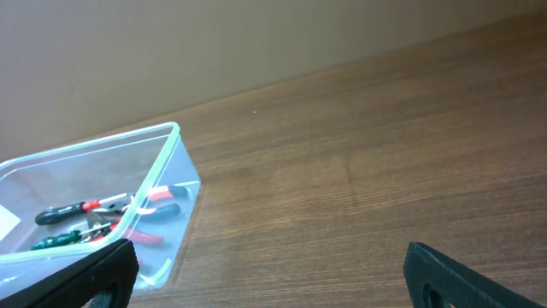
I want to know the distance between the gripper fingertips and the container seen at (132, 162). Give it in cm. 36.4
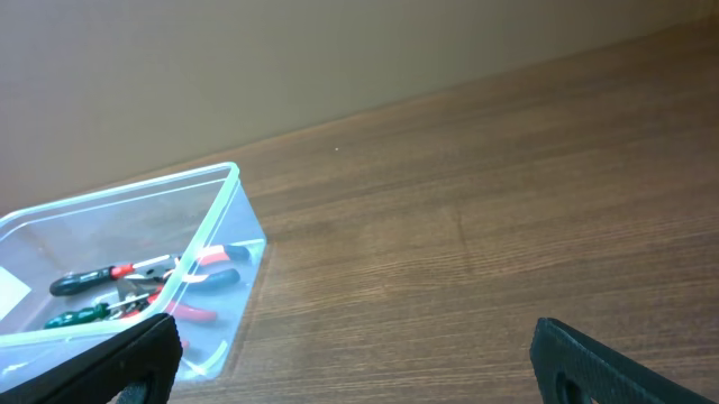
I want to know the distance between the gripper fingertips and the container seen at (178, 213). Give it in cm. 36.2
